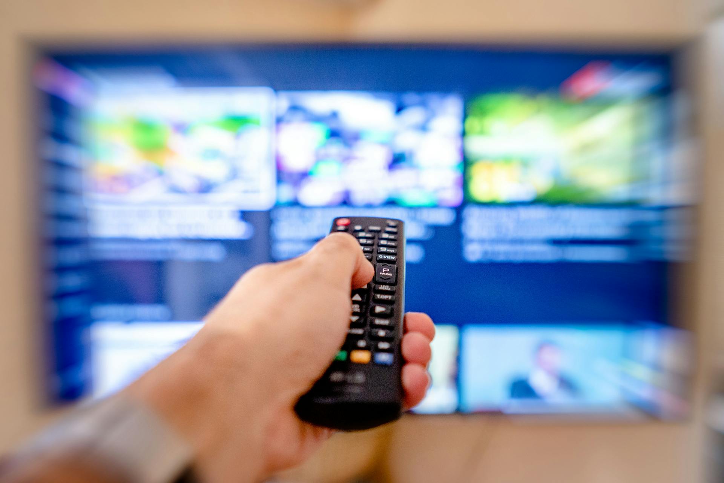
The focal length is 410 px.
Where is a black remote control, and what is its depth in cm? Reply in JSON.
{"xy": [367, 338], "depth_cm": 24.7}
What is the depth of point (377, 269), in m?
0.27
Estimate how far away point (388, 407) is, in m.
0.22
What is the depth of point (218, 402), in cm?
21.8
